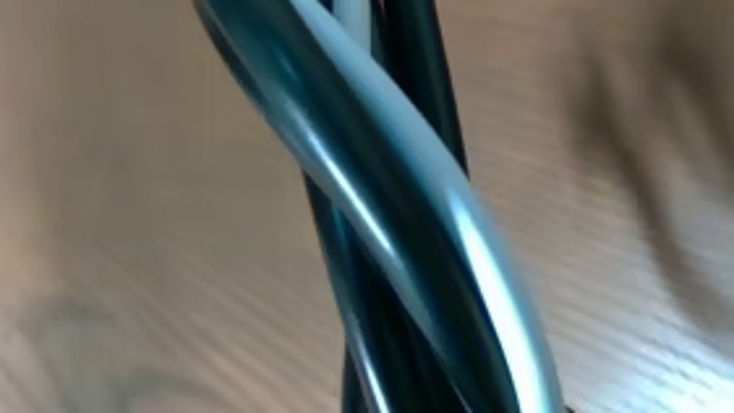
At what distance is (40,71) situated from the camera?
17.97 inches

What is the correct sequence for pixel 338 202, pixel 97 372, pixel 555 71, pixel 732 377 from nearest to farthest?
pixel 338 202 → pixel 732 377 → pixel 555 71 → pixel 97 372

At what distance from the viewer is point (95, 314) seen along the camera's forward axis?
1.385 feet

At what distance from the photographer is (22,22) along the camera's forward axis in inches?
18.49

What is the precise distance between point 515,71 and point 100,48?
9.44 inches

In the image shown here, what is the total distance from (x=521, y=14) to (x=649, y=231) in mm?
74

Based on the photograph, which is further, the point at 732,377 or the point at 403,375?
the point at 732,377

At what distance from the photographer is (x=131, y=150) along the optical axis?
395mm

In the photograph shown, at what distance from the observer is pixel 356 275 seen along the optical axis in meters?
0.079

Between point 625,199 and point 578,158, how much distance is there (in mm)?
18

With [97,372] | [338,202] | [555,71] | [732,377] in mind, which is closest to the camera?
[338,202]

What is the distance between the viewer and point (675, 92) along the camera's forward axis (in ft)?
0.683

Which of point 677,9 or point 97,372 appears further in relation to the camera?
point 97,372

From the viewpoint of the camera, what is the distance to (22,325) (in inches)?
18.81

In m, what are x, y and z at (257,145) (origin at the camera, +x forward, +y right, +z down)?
(0.330, -0.040, -0.023)

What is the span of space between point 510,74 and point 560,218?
1.78 inches

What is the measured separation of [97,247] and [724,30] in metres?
0.313

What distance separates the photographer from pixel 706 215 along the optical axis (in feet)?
0.667

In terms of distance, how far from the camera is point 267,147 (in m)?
0.325

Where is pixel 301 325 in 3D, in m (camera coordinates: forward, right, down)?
(0.314, -0.022, 0.043)

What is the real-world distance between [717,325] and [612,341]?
30mm

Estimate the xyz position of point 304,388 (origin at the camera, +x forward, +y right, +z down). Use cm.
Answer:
(31.4, -2.1, 6.6)

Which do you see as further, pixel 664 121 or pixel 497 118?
pixel 497 118
